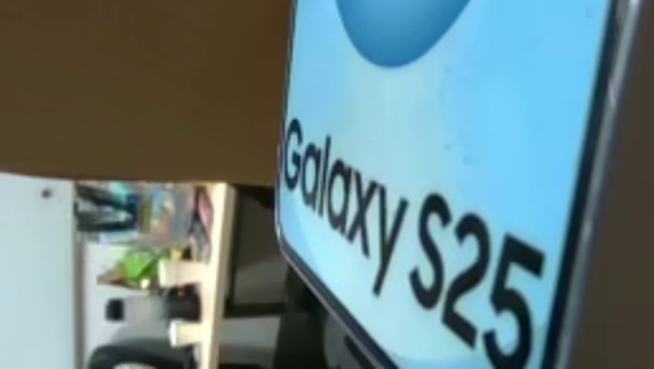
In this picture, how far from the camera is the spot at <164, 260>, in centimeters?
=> Around 242.2 cm.
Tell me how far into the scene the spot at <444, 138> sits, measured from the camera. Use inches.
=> It's roughly 2.4 in from the lens.
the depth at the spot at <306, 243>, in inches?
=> I'd say 3.7 in.
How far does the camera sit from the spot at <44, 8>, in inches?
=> Roughly 27.1 in.
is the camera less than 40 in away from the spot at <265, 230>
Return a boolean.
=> false
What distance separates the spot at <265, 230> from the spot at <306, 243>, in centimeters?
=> Looks like 240.9 cm.
